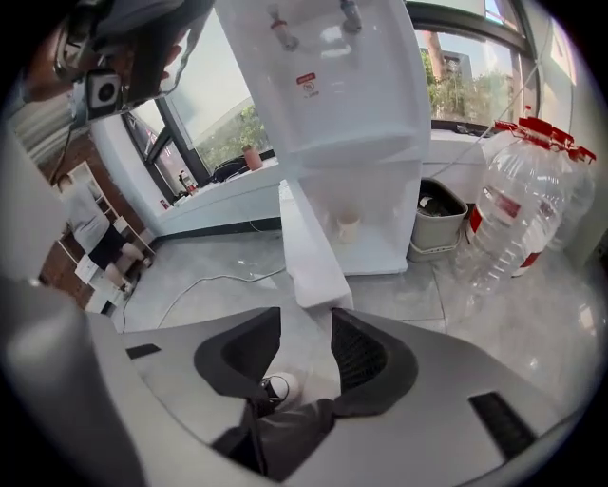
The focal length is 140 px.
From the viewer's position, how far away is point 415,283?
410 millimetres

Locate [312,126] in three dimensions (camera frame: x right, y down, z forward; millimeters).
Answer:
(13, -215, 228)

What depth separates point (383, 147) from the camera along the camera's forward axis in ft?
0.722

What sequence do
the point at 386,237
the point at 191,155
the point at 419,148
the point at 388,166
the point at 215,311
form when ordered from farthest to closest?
the point at 191,155
the point at 215,311
the point at 386,237
the point at 388,166
the point at 419,148

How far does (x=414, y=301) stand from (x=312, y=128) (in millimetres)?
551

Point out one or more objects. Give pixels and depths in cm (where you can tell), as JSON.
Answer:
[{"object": "door", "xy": [309, 251]}, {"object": "open cabinet", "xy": [381, 249], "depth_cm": 43.5}, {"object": "small cup", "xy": [348, 226]}]

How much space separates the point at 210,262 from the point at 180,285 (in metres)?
0.322

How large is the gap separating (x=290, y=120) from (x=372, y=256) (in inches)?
17.80

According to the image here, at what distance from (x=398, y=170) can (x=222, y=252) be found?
101.2 cm

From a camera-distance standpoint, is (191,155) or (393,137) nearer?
(393,137)

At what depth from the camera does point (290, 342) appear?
0.409 metres

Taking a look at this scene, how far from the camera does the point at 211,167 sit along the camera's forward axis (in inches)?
42.70

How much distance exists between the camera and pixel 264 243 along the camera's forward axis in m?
0.801

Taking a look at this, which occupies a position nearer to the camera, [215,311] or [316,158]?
[316,158]

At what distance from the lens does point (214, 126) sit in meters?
0.799

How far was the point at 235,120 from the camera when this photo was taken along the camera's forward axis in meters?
0.761

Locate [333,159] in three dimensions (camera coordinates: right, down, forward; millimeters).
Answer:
(57, -162, 260)

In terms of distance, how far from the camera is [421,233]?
36.5 centimetres
